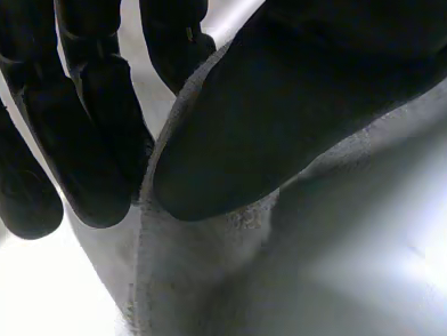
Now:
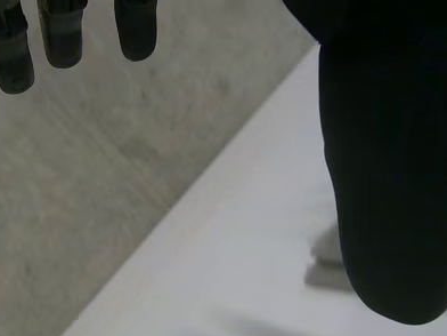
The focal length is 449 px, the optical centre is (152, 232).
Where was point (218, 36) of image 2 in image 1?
out of view
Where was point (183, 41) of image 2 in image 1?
out of view
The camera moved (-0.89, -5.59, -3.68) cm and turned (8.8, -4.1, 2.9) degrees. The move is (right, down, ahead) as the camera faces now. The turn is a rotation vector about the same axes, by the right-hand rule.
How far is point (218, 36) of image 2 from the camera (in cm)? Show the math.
Same point in image 1: out of view, so can't triangulate
Depth ≈ 72.8 cm
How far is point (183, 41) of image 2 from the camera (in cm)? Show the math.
Same point in image 1: out of view, so can't triangulate
Depth ≈ 70.8 cm
